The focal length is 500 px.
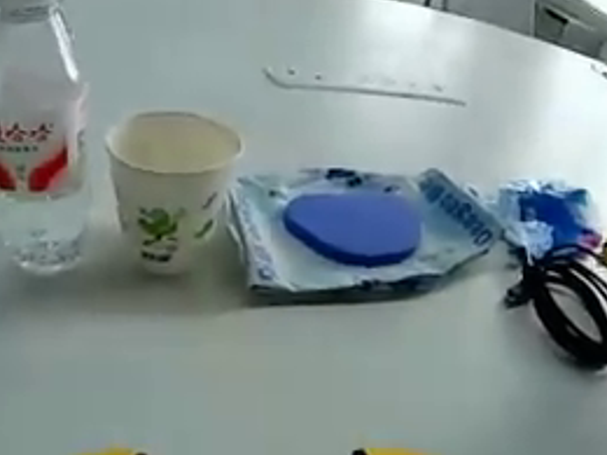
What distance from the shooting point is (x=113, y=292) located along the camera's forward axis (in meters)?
0.265

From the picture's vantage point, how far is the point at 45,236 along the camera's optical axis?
243 mm

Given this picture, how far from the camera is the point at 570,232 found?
0.430m

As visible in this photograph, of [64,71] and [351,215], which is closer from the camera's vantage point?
[64,71]

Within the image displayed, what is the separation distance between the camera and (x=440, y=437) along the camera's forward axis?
24.3 cm

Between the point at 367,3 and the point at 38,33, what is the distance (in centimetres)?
100.3

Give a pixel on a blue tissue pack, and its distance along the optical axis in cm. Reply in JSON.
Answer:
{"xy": [549, 211], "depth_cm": 43.8}

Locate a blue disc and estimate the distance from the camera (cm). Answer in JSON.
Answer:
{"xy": [353, 227], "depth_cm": 34.7}

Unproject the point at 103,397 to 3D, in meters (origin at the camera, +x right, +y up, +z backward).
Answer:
(-0.095, -0.083, -0.214)

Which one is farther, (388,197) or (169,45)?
(169,45)

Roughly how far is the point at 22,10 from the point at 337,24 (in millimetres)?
725

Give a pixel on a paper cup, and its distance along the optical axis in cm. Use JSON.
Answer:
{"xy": [169, 183], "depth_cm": 23.6}

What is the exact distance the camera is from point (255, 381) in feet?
0.805

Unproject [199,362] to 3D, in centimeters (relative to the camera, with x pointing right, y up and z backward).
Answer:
(-5.3, -7.0, -24.5)

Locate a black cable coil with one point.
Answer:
(587, 309)

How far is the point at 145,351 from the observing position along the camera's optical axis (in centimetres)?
24.2

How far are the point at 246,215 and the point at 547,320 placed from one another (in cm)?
22.5

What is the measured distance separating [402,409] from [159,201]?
6.70 inches

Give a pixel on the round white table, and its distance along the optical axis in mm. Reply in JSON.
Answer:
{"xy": [187, 383], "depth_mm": 233}

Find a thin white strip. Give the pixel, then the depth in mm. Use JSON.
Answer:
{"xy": [367, 85], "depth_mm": 610}

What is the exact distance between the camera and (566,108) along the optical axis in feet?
2.719

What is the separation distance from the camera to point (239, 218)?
0.312m

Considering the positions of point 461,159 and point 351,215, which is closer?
point 351,215
